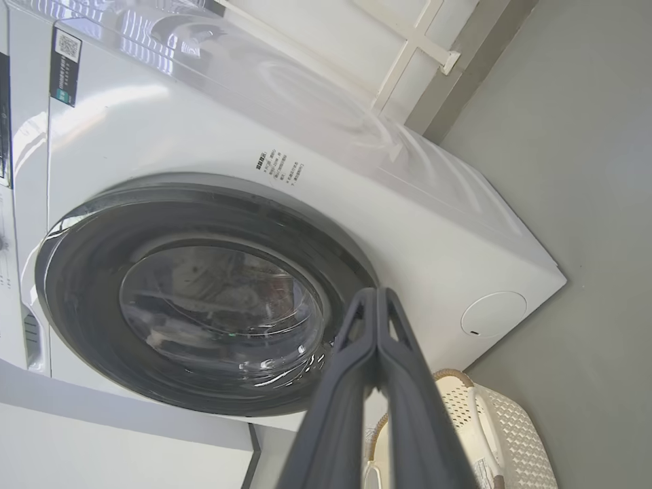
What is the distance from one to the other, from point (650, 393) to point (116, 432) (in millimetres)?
1706

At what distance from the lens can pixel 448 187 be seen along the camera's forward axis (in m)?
0.496

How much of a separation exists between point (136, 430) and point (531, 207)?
5.389ft

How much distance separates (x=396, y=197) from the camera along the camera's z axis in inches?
14.81

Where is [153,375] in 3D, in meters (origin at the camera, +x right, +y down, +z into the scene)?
(-0.276, 0.212, 0.565)

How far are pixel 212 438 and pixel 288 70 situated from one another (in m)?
1.547

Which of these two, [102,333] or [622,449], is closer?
[622,449]

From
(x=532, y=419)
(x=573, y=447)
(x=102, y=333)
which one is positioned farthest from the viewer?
(x=102, y=333)

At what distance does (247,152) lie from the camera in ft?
1.167

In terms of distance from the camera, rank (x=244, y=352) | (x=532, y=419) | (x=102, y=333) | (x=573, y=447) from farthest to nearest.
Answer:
(x=244, y=352), (x=102, y=333), (x=532, y=419), (x=573, y=447)

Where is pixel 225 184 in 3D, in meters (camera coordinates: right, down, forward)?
(-0.103, -0.062, 0.357)

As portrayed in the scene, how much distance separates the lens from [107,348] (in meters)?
0.519

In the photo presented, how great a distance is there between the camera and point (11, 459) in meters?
1.318

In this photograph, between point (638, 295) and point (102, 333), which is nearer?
point (638, 295)

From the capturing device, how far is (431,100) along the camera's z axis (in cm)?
102.5

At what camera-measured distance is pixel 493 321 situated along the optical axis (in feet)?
1.614

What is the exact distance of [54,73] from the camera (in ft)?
1.057

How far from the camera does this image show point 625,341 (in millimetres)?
361

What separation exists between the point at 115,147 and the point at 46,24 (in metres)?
0.114

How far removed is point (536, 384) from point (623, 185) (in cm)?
32.5

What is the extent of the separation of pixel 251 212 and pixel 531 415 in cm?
47.3

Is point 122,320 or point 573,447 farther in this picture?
point 122,320

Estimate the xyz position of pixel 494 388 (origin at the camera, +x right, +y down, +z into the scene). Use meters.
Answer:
(0.280, 0.241, 0.521)
